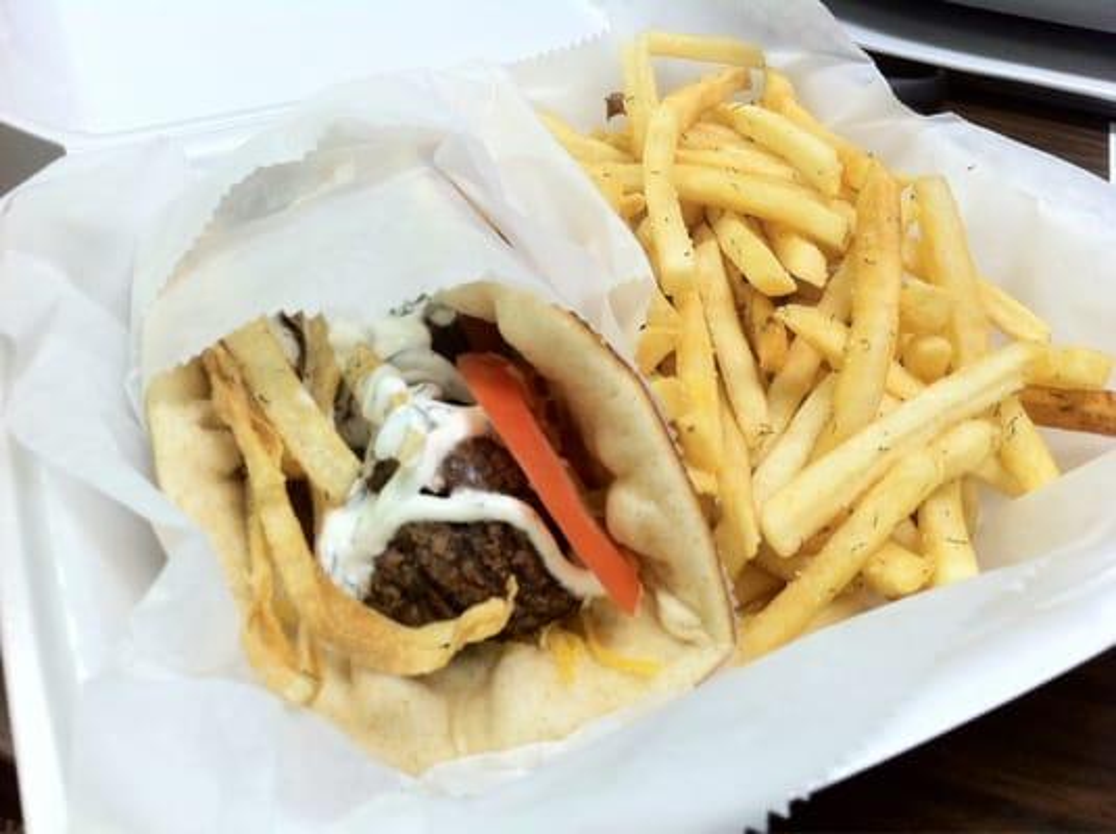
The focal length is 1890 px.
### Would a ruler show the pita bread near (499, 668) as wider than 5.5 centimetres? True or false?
True.

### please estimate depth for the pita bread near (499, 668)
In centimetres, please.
40.4 centimetres.

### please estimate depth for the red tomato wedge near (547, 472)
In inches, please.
15.5 inches.

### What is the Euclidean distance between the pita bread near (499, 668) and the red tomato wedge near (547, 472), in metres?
0.044 metres.

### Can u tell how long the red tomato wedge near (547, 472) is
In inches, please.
2.5 inches.

